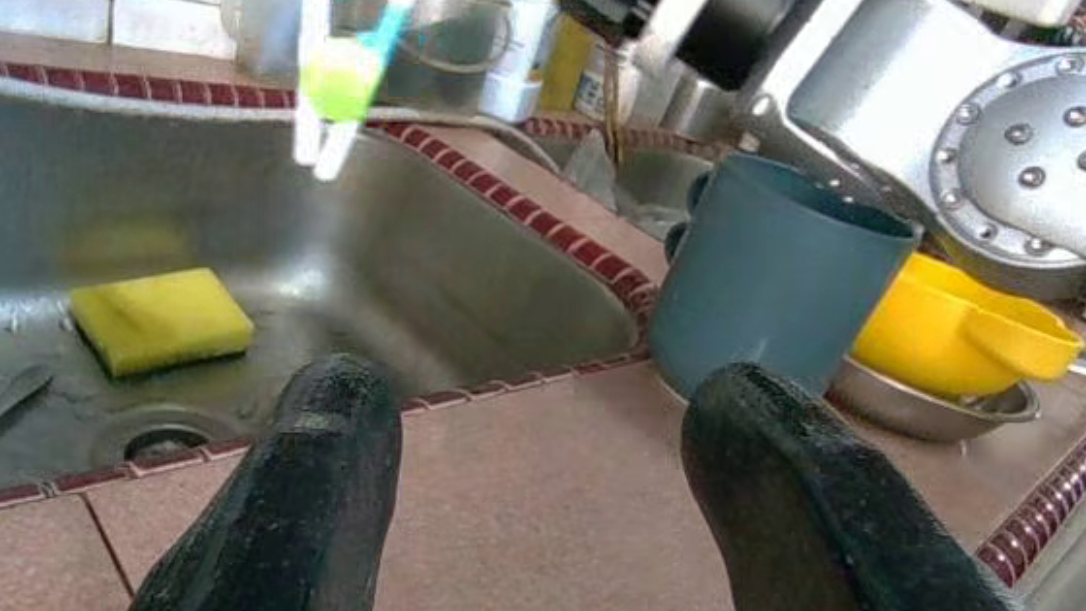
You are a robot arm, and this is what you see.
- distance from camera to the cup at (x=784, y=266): 29.4 centimetres
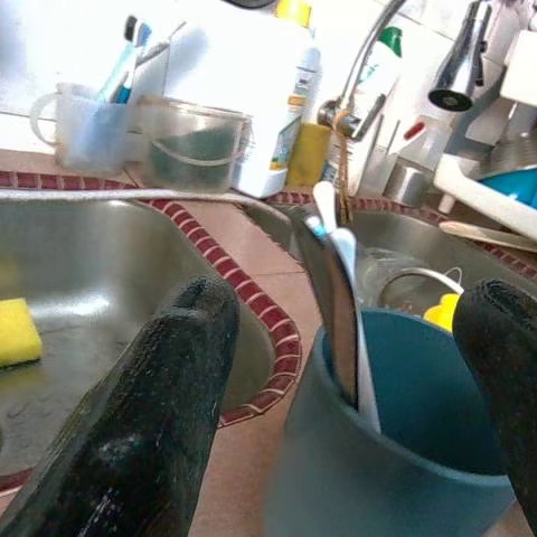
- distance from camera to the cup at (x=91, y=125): 45.0 centimetres
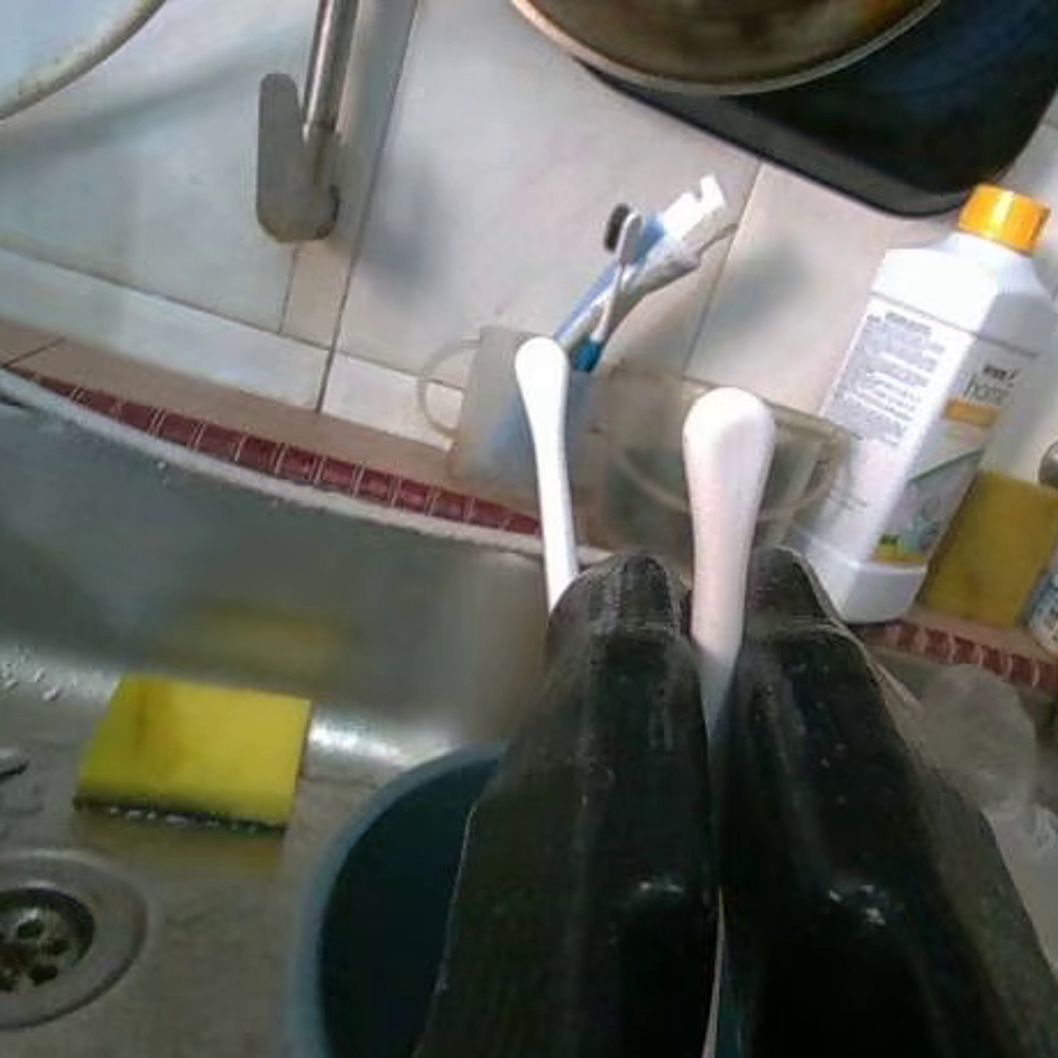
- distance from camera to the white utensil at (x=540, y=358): 12.9 centimetres
